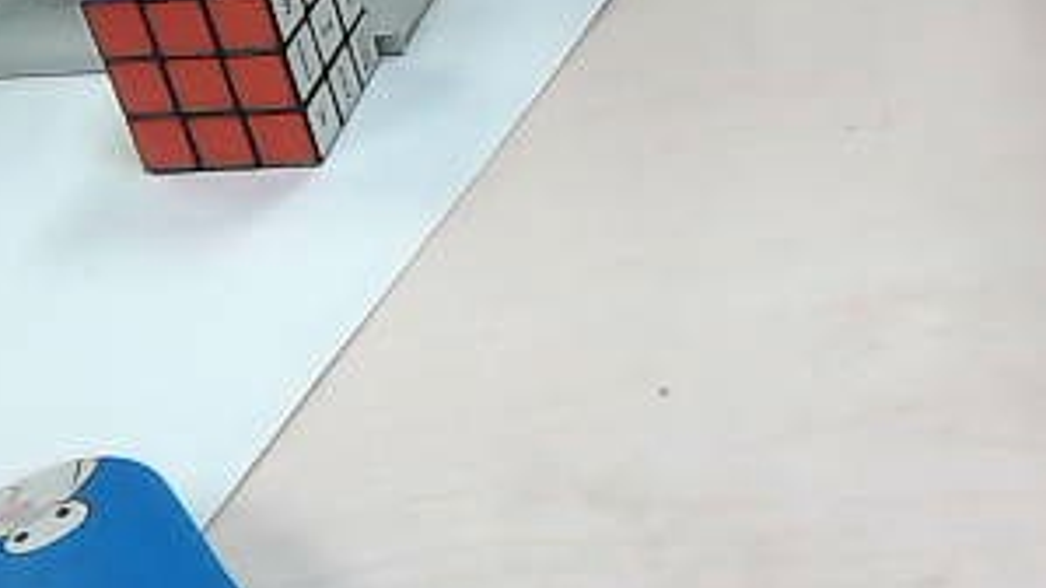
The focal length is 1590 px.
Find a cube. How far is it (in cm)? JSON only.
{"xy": [232, 40], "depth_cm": 42.7}
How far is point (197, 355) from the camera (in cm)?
38.2
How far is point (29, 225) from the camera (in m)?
0.458
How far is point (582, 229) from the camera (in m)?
0.385
